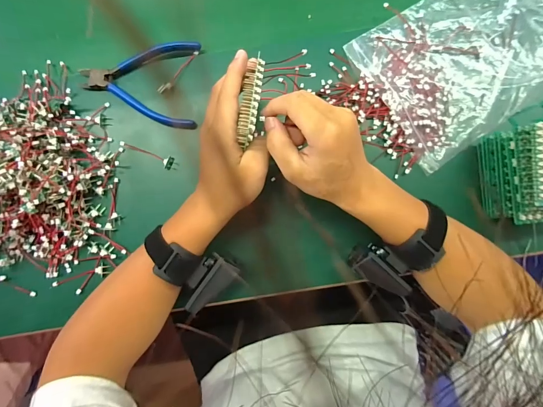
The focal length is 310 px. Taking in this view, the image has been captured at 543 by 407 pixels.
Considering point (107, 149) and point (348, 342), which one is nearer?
point (107, 149)

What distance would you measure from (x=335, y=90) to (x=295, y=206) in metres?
0.146

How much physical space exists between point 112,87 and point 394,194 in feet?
1.091

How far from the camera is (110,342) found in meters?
0.310

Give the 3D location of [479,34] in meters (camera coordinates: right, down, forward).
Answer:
(0.243, -0.198, 0.352)

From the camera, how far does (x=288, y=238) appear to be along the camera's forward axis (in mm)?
372

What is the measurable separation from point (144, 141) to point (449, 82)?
36.6cm

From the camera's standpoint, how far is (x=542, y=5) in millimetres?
352

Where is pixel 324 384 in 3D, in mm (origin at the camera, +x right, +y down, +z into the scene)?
(76, 259, 441)

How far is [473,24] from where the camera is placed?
13.97 inches

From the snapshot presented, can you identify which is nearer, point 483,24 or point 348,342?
point 483,24

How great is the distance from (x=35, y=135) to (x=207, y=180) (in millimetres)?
210

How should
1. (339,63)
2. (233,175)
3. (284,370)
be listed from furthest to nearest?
(284,370)
(339,63)
(233,175)

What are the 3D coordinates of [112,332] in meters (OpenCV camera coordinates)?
(-0.160, 0.130, 0.313)

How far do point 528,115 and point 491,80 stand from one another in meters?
0.059

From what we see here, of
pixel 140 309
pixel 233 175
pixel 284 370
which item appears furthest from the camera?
pixel 284 370

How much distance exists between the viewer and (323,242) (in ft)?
1.191

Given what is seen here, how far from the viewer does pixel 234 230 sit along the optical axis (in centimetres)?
36.6

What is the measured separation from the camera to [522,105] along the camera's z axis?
35.0cm

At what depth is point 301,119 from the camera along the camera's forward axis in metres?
0.246

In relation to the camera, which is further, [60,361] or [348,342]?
[348,342]

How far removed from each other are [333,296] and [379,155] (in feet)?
0.882

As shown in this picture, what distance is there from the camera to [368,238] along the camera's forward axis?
33.6cm
